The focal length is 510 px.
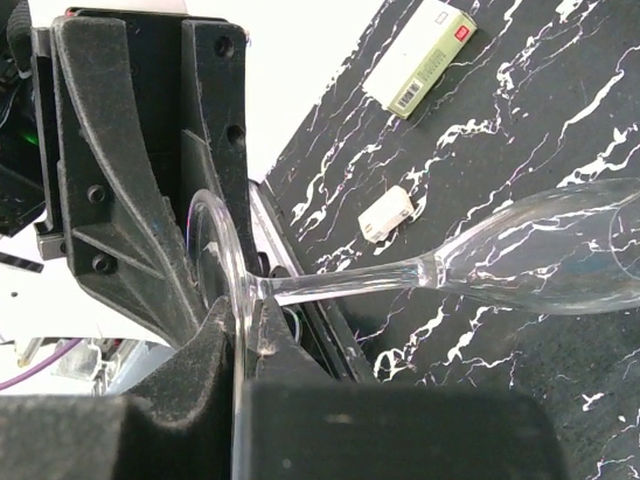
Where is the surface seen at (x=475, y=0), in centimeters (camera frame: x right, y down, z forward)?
(15.8, -24.5, 53.6)

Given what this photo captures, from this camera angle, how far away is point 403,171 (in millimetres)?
535

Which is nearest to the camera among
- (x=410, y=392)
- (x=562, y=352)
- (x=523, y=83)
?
(x=410, y=392)

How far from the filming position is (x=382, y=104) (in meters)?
0.541

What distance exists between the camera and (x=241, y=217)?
17.9 centimetres

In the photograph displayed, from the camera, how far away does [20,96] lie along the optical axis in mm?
254

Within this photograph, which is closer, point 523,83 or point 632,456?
point 632,456

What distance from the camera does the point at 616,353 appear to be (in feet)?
1.110

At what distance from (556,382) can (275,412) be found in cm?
37.5

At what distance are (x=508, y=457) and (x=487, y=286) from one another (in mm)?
166

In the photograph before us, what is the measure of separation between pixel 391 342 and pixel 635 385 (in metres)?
0.197

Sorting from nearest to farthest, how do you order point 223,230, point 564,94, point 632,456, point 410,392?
point 410,392, point 223,230, point 632,456, point 564,94

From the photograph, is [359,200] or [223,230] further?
[359,200]

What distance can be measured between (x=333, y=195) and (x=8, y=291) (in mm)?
360

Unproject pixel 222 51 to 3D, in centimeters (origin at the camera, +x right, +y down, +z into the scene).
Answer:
(-3.6, -7.0, 18.5)

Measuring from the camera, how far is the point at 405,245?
1.643 feet

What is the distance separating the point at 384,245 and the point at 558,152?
179 mm

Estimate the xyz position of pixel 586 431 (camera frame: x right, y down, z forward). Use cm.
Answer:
(17.0, 12.3, 33.6)

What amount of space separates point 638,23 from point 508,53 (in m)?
0.104

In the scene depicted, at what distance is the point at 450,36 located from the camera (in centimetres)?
51.4

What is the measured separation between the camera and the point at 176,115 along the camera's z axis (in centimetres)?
18.4

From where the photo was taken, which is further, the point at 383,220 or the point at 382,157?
the point at 382,157

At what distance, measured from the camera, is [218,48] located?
7.28 inches
